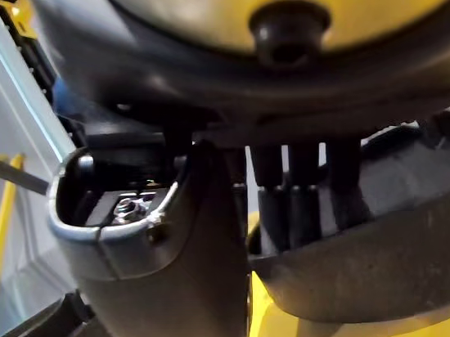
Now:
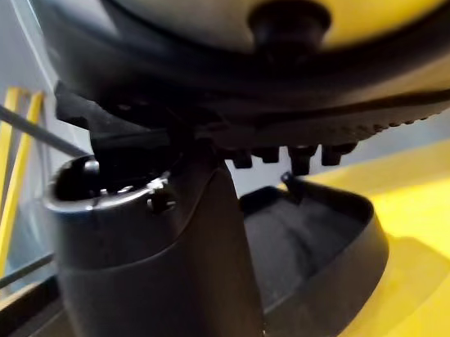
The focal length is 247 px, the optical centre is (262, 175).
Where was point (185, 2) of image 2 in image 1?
moved
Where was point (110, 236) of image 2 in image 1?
on the gripper
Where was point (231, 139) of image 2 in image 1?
on the gripper
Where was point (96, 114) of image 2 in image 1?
on the gripper
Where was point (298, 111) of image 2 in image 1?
on the gripper
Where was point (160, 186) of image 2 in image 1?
moved
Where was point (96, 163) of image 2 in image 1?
moved
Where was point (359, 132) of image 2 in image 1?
on the gripper
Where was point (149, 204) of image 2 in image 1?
on the gripper
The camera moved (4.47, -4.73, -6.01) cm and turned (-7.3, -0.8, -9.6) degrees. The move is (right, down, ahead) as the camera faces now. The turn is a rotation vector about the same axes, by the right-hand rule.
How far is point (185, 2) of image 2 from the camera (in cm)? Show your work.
Match in image 1: it moved, so can't triangulate
Estimated depth ≈ 4.5 cm
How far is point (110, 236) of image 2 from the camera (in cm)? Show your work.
Match in image 1: it moves with the camera, so can't triangulate
Estimated depth ≈ 5.1 cm
